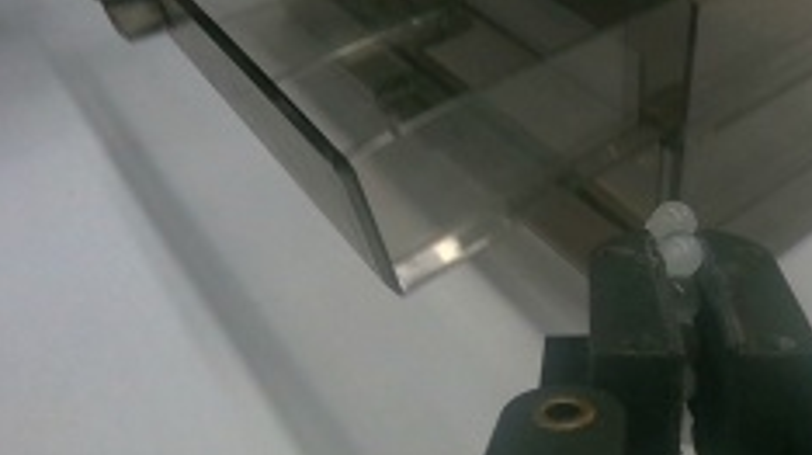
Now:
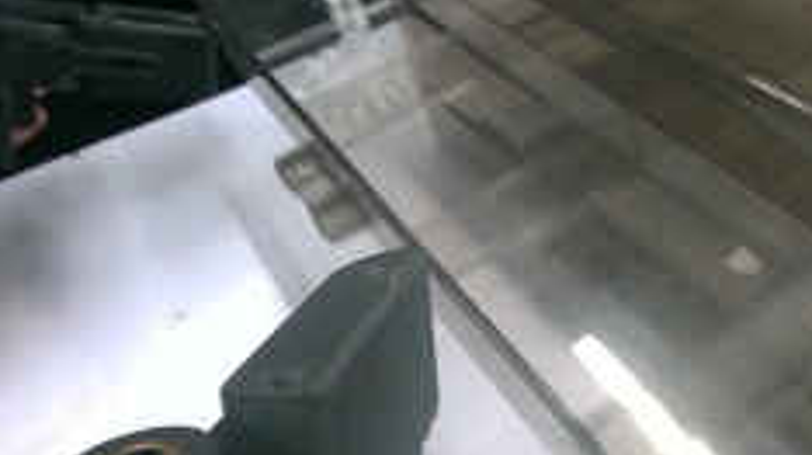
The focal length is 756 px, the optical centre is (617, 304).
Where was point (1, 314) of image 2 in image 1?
out of view
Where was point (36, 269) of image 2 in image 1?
out of view
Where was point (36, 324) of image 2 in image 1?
out of view
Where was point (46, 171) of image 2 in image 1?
out of view
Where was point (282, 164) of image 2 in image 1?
out of view
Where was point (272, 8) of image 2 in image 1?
out of view
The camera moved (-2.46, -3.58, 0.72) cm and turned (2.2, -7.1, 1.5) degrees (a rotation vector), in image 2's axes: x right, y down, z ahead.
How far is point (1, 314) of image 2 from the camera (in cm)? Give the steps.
Match in image 1: out of view, so can't triangulate
Depth ≈ 28.5 cm
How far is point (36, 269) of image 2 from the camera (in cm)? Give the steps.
Match in image 1: out of view, so can't triangulate
Depth ≈ 30.1 cm
